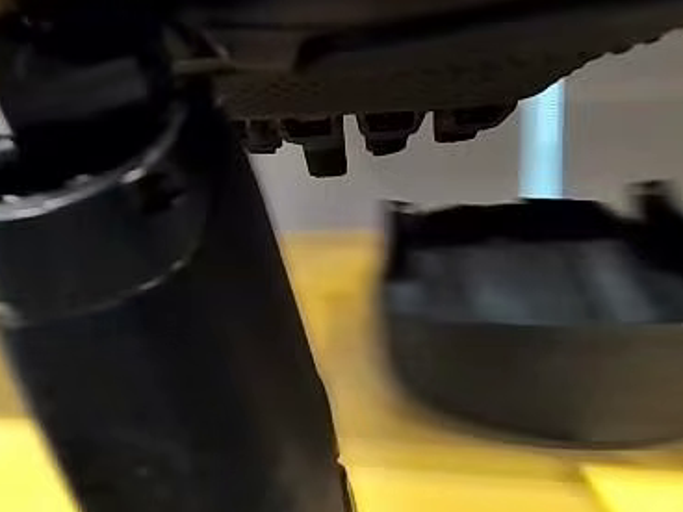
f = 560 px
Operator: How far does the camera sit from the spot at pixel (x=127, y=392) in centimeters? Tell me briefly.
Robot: About 6.2 cm.
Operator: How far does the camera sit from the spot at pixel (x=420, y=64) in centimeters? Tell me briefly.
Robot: About 6.2 cm.
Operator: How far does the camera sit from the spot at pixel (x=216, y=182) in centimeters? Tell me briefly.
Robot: About 6.2 cm.
